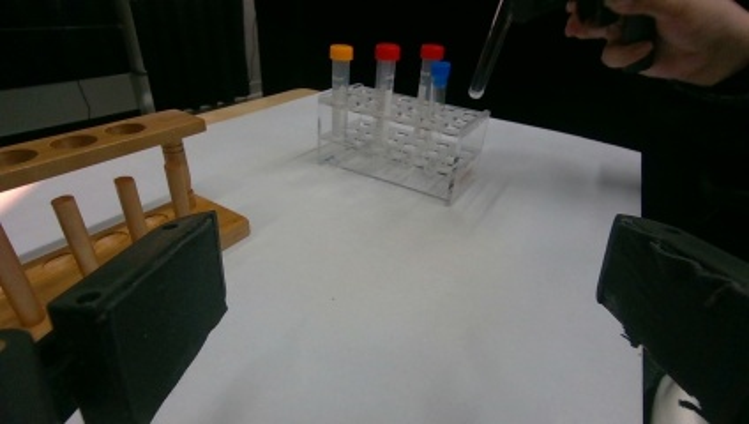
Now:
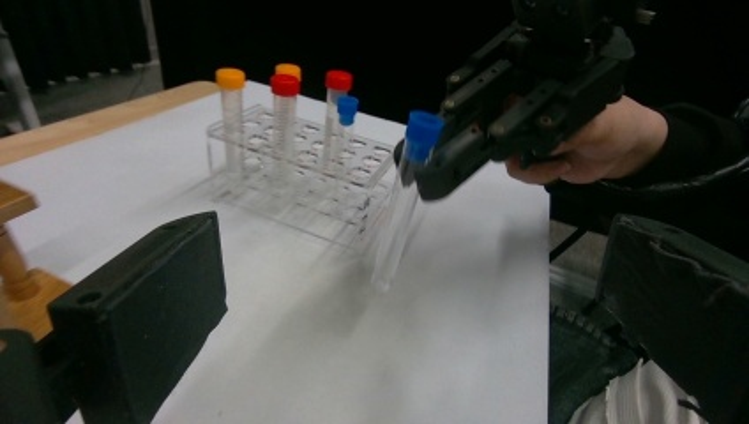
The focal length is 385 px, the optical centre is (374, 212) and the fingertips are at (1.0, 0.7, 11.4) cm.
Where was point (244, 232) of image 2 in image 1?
[345, 190]
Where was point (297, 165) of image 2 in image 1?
[395, 121]
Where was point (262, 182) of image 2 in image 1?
[362, 145]
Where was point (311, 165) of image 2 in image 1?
[407, 120]
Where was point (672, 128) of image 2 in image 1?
out of view
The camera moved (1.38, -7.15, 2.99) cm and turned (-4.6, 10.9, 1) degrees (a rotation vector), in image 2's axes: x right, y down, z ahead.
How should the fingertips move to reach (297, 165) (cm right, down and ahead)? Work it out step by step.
Match in image 1: (395, 121)
Lens distortion: small
With the camera's turn undone = (395, 121) rotated by (4.6, -10.9, -1) degrees = (319, 87)
Shift in y = 87 - 165 = -78 px
Pixels from centre = 87 - 212 = -125 px
Depth = (focal length * move down - pixels from centre * move ahead) / shift = (385 * (-7.15) - (-125) * 2.99) / (-78) = (-2752.75 - (-373.75)) / (-78) = -2379 / (-78) = 30.5 cm
Right of the camera = (x - centre x) * depth / focal length = (297 - 374) * 30.5 / 385 = -6.1 cm
Down from the camera = (y - centre y) * depth / focal length = (165 - 212) * 30.5 / 385 = -3.7 cm
From the fingertips = (right, down, depth) - fingertips = (-6.1, -3.7, 30.5) - (1.0, 0.7, 11.4) = (-7.1, -4.4, 19.1) cm
Between the fingers? no
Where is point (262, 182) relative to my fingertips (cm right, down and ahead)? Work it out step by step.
Match in image 1: (362, 145)
Lens distortion: small
With the camera's turn undone = (362, 145) rotated by (4.6, -10.9, -1) degrees = (285, 111)
Shift in y = 111 - 182 = -71 px
Pixels from centre = 111 - 212 = -101 px
Depth = (focal length * move down - pixels from centre * move ahead) / shift = (385 * (-7.15) - (-101) * 2.99) / (-71) = (-2752.75 - (-301.99)) / (-71) = -2450.76 / (-71) = 34.5 cm
Right of the camera = (x - centre x) * depth / focal length = (262 - 374) * 34.5 / 385 = -10.0 cm
Down from the camera = (y - centre y) * depth / focal length = (182 - 212) * 34.5 / 385 = -2.7 cm
From the fingertips = (right, down, depth) - fingertips = (-10.0, -2.7, 34.5) - (1.0, 0.7, 11.4) = (-11.0, -3.4, 23.1) cm
Between the fingers? no
